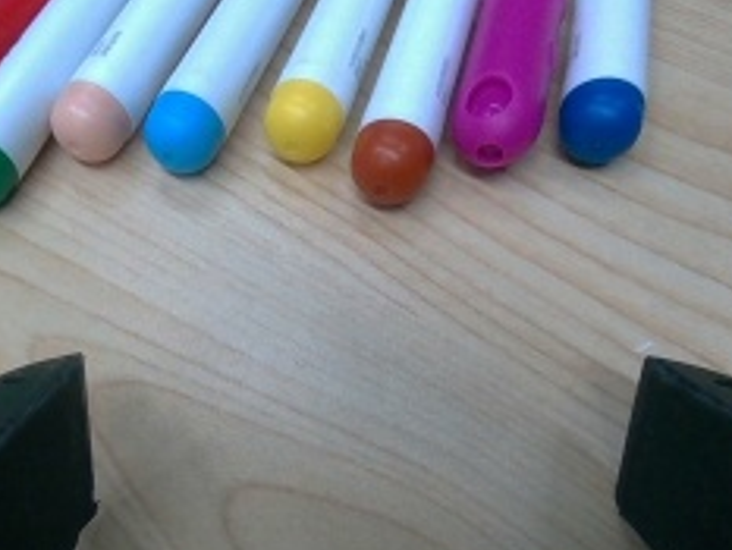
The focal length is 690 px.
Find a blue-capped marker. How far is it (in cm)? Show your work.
Pixel: (601, 117)
Edges: (568, 74), (646, 78)
Size in the image = sqrt((646 - 568)^2 + (78 - 74)^2) = 78 px
Physical size ≈ 1.4 cm
Distance = focal length * physical size / size in the image = 690 * 1.4 / 78 = 12.4 cm
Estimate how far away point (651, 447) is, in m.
0.083
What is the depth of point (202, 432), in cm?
11.1
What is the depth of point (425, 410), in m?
0.111
